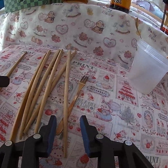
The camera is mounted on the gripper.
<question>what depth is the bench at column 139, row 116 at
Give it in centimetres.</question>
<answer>It's 15.3 cm away.</answer>
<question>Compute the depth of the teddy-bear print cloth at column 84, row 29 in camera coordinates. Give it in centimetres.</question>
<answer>23.0 cm or so.</answer>
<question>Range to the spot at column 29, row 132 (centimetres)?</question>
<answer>The camera is 10.1 cm from the spot at column 29, row 132.</answer>
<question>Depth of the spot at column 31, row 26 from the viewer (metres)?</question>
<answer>Approximately 0.230 m.</answer>
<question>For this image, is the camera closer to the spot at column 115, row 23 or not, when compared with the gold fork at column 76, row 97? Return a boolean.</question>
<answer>False</answer>
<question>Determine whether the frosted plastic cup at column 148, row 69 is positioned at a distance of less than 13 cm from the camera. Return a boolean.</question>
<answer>False</answer>
